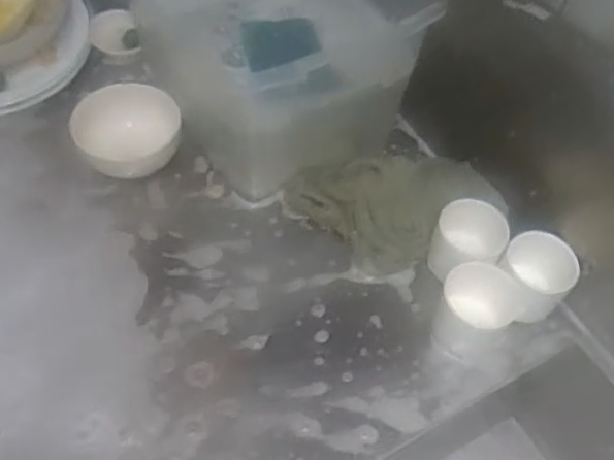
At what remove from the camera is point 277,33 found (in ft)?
2.177

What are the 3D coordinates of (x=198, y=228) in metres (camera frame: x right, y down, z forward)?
(-0.111, -0.002, 0.693)

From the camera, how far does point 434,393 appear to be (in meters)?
0.593

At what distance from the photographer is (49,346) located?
607mm

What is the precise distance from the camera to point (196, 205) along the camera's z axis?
0.715 m

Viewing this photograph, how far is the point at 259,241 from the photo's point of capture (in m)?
0.685

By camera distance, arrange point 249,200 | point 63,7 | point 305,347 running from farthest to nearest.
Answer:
1. point 63,7
2. point 249,200
3. point 305,347

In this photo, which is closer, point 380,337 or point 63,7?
point 380,337

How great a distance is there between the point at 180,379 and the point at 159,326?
0.060 m

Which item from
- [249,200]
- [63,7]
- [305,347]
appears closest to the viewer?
[305,347]

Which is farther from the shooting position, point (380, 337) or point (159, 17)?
point (159, 17)

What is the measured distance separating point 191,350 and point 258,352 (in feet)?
0.199

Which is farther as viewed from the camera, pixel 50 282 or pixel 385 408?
pixel 50 282

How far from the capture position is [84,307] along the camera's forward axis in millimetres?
633

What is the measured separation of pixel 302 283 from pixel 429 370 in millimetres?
147

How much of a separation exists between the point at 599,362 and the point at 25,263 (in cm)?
56.0

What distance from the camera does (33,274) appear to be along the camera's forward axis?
0.651 metres

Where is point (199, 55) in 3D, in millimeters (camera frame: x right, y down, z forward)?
(-114, -185, 716)

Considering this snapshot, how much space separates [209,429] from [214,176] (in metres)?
0.282

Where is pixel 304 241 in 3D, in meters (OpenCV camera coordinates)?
(-0.002, 0.012, 0.687)

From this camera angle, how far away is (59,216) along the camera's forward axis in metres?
0.699

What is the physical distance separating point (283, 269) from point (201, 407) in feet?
0.517

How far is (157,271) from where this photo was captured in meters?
0.659
